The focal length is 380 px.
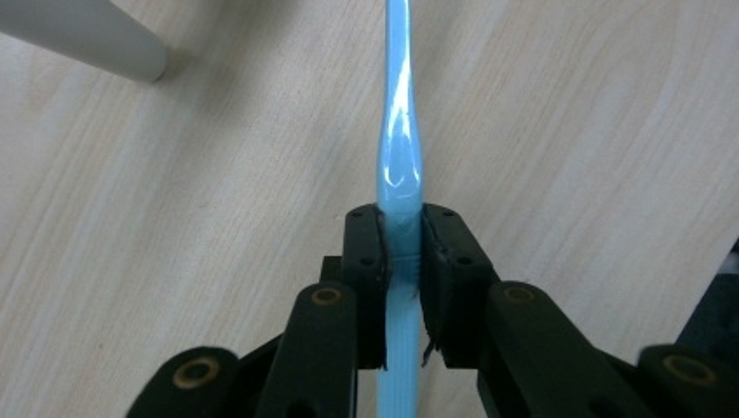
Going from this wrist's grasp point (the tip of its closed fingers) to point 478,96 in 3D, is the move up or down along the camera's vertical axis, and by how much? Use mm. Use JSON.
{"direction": "up", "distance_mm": 46}

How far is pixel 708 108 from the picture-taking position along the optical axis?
12.8 centimetres

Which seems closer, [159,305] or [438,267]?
[438,267]

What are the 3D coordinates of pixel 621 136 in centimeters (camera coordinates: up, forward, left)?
(2.5, 12.9, -8.6)

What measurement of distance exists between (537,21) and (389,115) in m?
0.080

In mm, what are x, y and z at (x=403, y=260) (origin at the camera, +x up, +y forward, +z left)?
(-12, 87, -8)

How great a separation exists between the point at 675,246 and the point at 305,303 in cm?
13.5

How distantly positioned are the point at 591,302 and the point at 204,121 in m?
0.150

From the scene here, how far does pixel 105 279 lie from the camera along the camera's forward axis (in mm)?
136

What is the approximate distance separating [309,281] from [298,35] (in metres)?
0.085

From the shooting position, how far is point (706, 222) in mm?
131

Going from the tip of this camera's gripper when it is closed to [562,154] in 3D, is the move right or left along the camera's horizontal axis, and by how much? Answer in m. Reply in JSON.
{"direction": "right", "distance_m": 0.057}

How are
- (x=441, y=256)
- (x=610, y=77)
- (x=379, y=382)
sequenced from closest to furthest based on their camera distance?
(x=441, y=256) → (x=379, y=382) → (x=610, y=77)

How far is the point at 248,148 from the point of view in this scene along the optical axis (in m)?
0.132

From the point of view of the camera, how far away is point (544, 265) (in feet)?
0.435

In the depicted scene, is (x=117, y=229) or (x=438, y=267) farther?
(x=117, y=229)

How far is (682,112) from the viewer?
0.421 feet

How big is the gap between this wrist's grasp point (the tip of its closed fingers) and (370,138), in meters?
0.037

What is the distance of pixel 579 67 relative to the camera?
12.8 centimetres

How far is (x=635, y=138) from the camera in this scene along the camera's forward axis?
0.423 feet

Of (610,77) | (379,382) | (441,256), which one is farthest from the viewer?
(610,77)

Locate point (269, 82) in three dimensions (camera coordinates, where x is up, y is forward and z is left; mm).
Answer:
(44, 130, 35)

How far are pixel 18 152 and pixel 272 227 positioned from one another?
0.311 feet

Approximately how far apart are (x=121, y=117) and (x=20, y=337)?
9.0cm

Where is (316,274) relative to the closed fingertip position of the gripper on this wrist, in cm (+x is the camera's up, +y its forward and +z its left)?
(-1.6, 2.1, 2.9)

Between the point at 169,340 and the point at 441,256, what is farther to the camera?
the point at 169,340

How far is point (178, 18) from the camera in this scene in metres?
0.129
